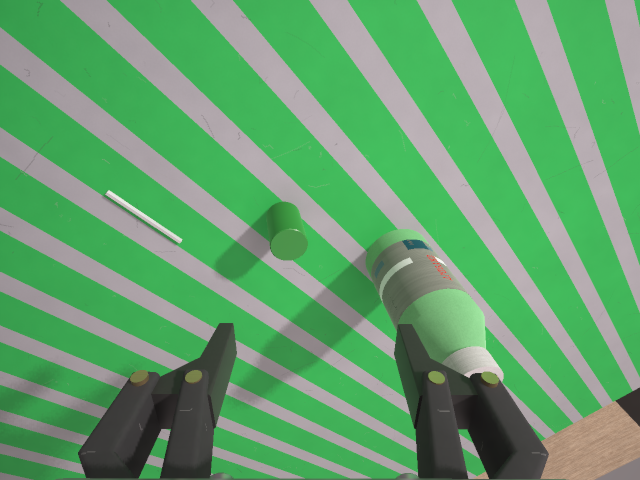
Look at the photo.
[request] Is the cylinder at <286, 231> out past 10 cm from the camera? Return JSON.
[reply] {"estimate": true}
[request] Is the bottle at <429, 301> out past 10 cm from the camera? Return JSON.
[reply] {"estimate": true}
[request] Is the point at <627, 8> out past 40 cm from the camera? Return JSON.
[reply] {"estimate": false}
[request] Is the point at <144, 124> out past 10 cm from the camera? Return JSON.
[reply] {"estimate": true}
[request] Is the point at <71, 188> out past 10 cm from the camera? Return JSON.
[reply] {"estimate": true}
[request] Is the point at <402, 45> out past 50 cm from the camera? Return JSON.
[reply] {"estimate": false}
